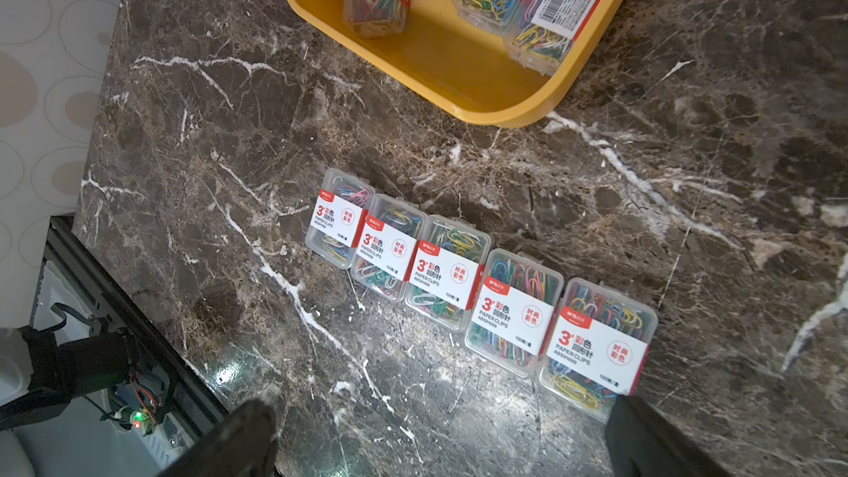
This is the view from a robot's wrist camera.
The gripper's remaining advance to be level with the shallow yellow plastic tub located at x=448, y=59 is 23.4 centimetres.
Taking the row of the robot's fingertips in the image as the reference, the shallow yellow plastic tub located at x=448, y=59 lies above it.
